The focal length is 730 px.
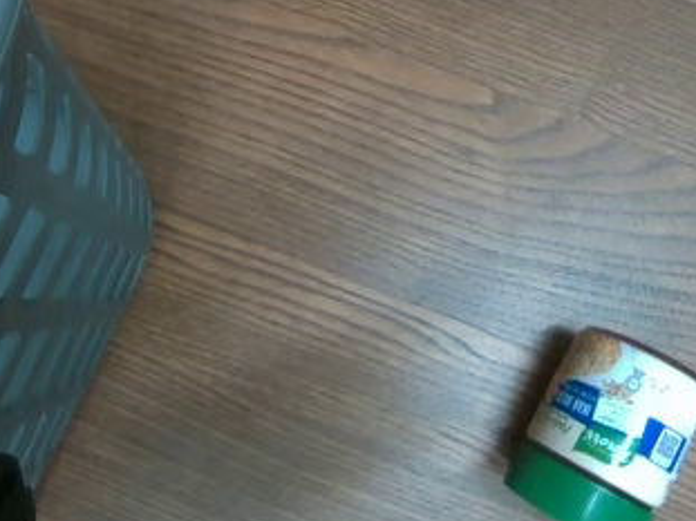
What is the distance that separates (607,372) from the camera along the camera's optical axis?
30.9 centimetres

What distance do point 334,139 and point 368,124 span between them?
0.064 ft

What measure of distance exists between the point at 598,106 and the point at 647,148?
35 millimetres

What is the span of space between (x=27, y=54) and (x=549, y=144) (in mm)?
277

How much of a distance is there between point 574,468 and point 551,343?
0.262ft

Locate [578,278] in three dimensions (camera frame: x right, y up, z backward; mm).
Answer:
(121, -9, -373)

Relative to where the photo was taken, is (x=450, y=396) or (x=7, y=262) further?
(x=450, y=396)

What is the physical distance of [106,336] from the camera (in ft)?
1.090

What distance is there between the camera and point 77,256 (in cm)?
24.2

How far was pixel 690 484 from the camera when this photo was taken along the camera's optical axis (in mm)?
363

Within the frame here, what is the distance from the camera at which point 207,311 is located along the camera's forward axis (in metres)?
0.375

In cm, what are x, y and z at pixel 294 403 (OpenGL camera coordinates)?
(-2.6, -7.2, -37.0)

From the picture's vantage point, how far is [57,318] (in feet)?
0.817

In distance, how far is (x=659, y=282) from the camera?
1.222 ft

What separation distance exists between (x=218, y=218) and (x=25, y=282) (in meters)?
0.176

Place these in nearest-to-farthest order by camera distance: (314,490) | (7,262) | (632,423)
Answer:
(7,262), (632,423), (314,490)

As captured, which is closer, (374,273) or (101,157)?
(101,157)

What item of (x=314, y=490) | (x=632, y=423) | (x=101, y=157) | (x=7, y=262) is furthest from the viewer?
(x=314, y=490)

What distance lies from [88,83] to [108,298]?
0.451 feet

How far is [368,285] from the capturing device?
375mm

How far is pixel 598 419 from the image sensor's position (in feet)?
1.002

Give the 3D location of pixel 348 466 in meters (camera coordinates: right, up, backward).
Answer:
(0.001, -0.103, -0.367)
